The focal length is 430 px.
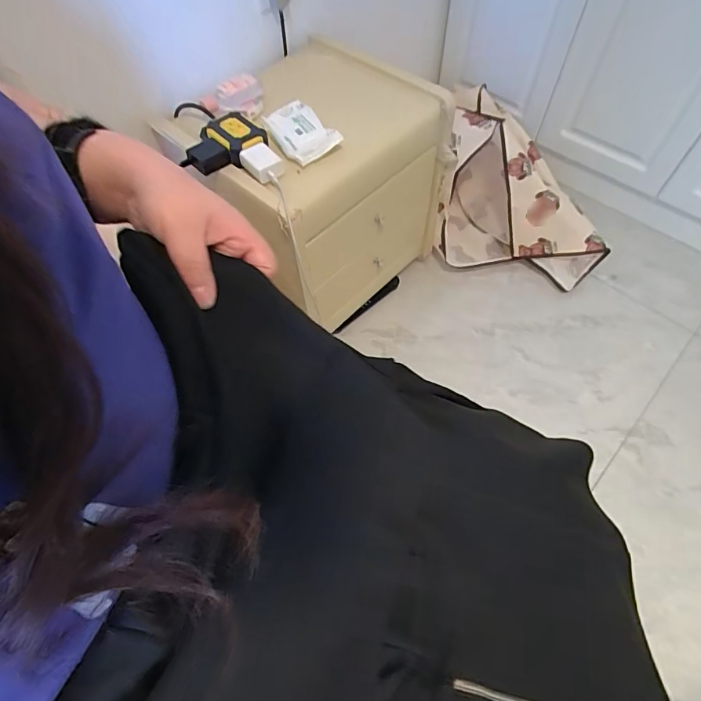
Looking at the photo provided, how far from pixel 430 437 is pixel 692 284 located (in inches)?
52.80

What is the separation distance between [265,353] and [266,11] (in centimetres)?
98.8

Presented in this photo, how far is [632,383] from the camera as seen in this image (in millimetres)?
1083

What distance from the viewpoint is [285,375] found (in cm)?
32.2

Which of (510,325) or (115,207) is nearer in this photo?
(115,207)

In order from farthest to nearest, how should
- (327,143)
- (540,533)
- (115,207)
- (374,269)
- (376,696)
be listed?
(374,269) > (327,143) > (540,533) > (115,207) > (376,696)

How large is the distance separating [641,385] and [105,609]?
47.43 inches

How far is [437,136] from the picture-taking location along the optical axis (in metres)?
0.967

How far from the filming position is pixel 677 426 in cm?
103.4

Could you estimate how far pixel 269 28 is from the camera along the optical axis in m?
0.987

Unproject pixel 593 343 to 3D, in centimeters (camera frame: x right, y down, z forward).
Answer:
(64.2, -2.0, 115.0)

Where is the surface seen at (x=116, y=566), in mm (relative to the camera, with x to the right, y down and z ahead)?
(-111, 102, 205)

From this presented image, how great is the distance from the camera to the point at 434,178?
3.482 ft

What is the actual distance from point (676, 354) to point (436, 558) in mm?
1098

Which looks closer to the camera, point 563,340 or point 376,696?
point 376,696

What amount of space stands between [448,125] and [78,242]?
2.969ft

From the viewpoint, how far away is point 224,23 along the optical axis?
1068 millimetres

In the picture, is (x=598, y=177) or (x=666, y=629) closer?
(x=666, y=629)

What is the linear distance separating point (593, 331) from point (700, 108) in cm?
60.7

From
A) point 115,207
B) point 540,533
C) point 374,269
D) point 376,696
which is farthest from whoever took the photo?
point 374,269

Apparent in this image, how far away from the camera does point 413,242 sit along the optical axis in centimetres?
114.6

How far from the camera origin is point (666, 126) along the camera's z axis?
46.43 inches

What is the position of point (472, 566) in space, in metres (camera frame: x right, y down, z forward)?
(0.095, 0.169, 0.339)
